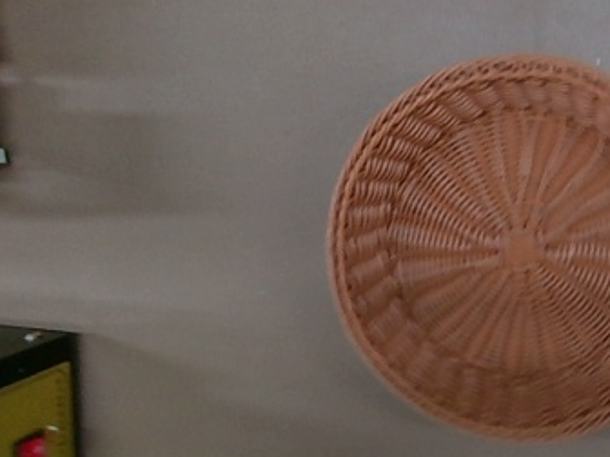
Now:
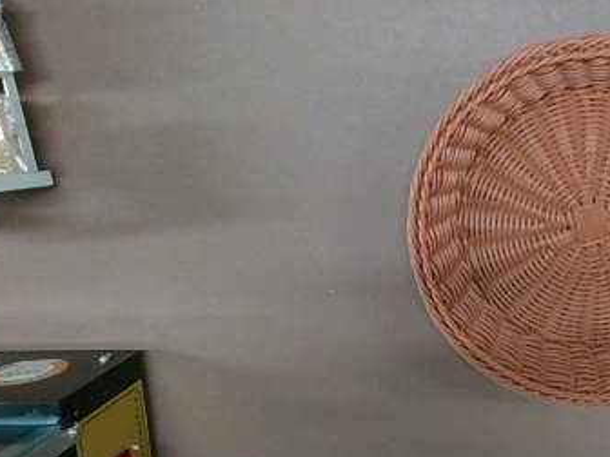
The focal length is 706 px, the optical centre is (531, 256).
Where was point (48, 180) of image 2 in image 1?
[0, 157]
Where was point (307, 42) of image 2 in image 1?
[256, 43]
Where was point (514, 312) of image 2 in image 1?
[437, 333]
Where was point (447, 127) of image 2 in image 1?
[372, 138]
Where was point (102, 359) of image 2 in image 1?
[29, 337]
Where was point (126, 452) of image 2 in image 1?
[39, 432]
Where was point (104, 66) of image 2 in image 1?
[63, 51]
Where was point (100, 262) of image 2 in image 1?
[44, 241]
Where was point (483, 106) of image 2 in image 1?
[412, 118]
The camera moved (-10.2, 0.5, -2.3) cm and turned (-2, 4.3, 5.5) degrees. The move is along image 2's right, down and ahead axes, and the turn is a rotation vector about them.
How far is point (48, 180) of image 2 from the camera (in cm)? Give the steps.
In image 1: (0, 157)
Lens distortion: small
Corrected for the turn = (0, 157) rotated by (2, -4.3, -5.5) degrees = (-100, 182)
Shift in x = -100 - 48 = -148 px
Pixels from centre = -100 - 531 = -631 px
Depth = (focal length × move right - pixels from centre × move ahead) / shift = (706 × (-10.2) - (-631) × (-2.3)) / (-148) = (-7201.2 - 1451.3) / (-148) = -8652.5 / (-148) = 58.5 cm
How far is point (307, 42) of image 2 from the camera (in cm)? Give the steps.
In image 1: (256, 43)
Lens distortion: small
Corrected for the turn = (256, 43) rotated by (2, -4.3, -5.5) degrees = (168, 39)
Shift in x = 168 - 307 = -139 px
Pixels from centre = 168 - 531 = -363 px
Depth = (focal length × move right - pixels from centre × move ahead) / shift = (706 × (-10.2) - (-363) × (-2.3)) / (-139) = (-7201.2 - 834.9) / (-139) = -8036.1 / (-139) = 57.8 cm
